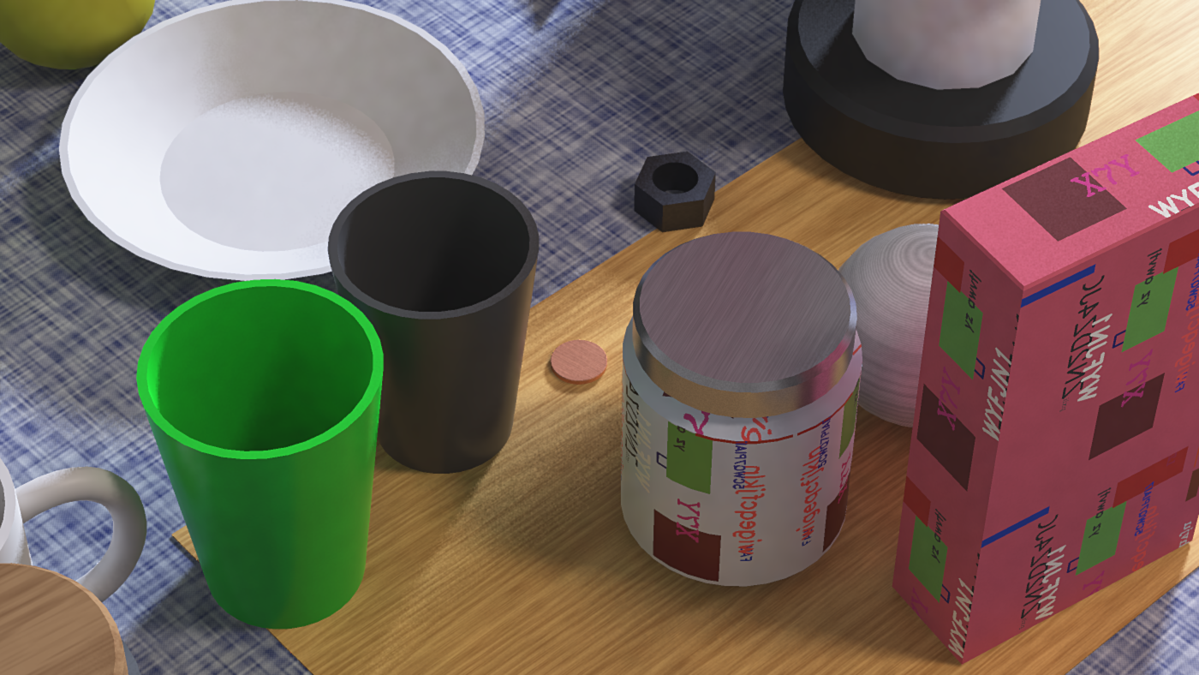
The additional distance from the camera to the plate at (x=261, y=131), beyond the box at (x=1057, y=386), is twenty-four centimetres.
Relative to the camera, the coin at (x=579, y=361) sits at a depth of ninety-two centimetres.
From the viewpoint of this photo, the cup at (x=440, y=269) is eighty-nine centimetres away.
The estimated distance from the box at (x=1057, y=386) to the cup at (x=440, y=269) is twenty-two centimetres.
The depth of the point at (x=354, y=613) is eighty-five centimetres.
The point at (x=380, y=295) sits eighty-nine centimetres from the camera.
